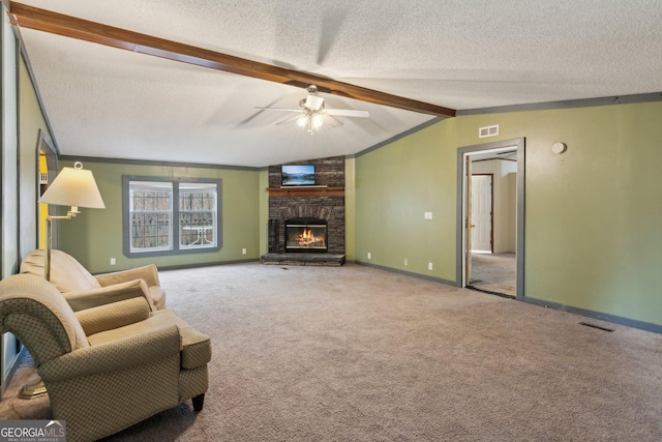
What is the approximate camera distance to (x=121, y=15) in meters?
2.45

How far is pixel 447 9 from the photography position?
7.56 ft

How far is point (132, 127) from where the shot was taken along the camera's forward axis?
4.98 meters

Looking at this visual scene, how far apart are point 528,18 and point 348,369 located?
9.22 feet

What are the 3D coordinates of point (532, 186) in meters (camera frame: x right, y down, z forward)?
(2.62, -0.45, 4.52)

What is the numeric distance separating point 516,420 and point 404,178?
4.80 metres

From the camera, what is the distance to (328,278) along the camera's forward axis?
6.08 m

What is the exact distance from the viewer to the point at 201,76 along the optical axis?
3.51 meters

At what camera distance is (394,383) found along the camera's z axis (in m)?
2.43

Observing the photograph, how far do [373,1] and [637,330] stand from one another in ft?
13.3

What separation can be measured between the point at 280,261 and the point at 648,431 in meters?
6.37

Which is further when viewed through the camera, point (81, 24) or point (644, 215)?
point (644, 215)

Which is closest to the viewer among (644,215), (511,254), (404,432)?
(404,432)

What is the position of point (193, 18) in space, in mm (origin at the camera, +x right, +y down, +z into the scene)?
(-982, -1453, 2484)

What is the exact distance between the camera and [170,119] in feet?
15.5

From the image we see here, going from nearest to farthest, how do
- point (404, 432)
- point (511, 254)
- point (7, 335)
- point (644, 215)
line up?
point (404, 432)
point (7, 335)
point (644, 215)
point (511, 254)

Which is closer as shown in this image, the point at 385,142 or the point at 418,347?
the point at 418,347

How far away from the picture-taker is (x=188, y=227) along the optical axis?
24.9 ft

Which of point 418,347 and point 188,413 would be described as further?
point 418,347

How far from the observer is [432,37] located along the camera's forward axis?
269 centimetres

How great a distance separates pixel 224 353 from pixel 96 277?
4.97ft

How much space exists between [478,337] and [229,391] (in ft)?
7.52

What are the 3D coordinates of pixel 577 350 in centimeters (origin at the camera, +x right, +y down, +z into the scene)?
(214, 112, 301)
